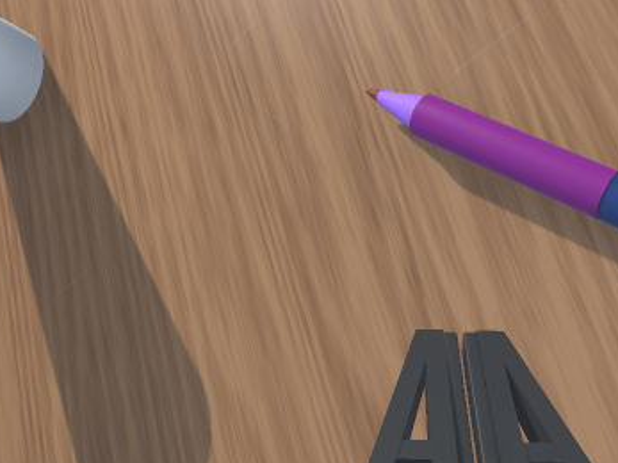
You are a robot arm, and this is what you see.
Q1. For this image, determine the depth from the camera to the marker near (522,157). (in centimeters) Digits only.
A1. 18.1

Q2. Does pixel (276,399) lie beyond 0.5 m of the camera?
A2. no

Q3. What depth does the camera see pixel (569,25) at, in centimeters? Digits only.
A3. 19.3

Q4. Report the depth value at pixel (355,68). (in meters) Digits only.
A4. 0.236

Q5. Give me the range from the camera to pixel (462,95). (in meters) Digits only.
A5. 0.211

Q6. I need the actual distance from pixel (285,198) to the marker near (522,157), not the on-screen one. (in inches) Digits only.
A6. 3.8

